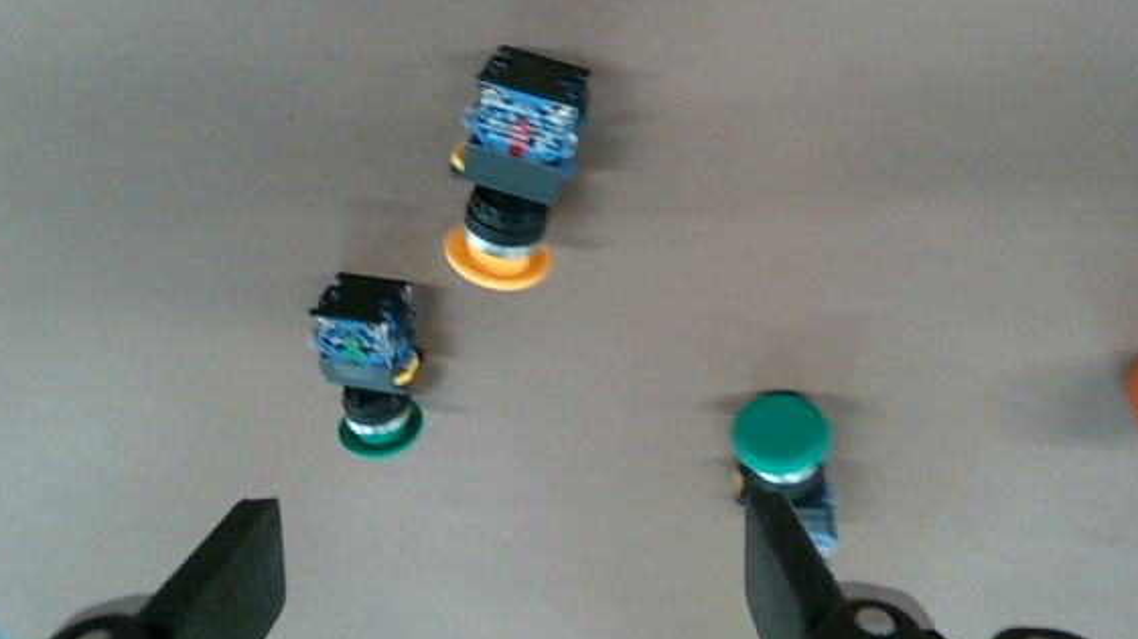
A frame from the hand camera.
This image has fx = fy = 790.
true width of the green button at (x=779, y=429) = 0.04 meters.
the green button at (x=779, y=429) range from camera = 0.31 meters.
